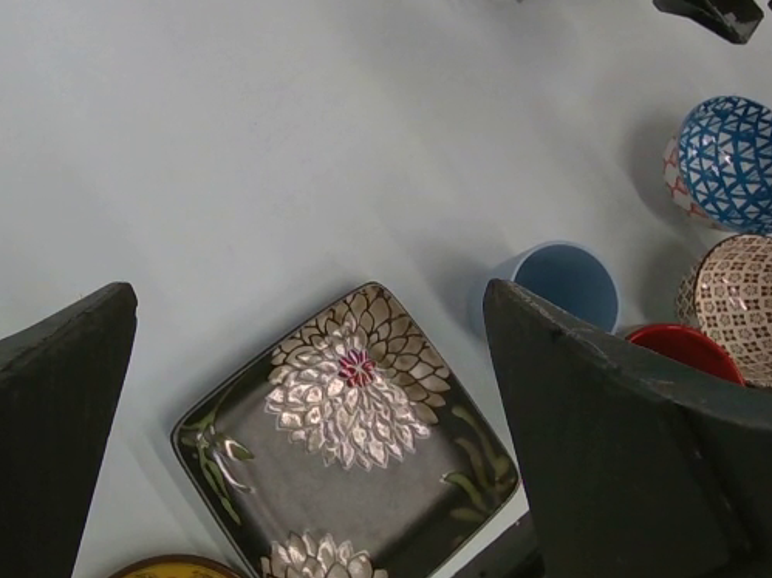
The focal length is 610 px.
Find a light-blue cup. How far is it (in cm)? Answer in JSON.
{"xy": [565, 274], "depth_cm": 41.9}
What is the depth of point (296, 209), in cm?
48.3
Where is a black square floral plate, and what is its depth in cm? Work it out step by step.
Position in the image: (345, 462)
Opposite edges: (234, 544), (459, 385)
Apparent size = √((459 − 234)² + (544 − 385)²) = 276 px
True size ≈ 19.4 cm
Distance = focal length × true size / apparent size = 610 × 19.4 / 276 = 42.9 cm
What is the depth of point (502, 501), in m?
0.434
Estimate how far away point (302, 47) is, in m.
0.512
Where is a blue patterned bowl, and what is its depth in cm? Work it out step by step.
Position in the image: (740, 158)
Opposite edges: (740, 98), (740, 231)
Apparent size = 231 − 98 = 133 px
True size ≈ 11.0 cm
Distance = focal length × true size / apparent size = 610 × 11.0 / 133 = 50.5 cm
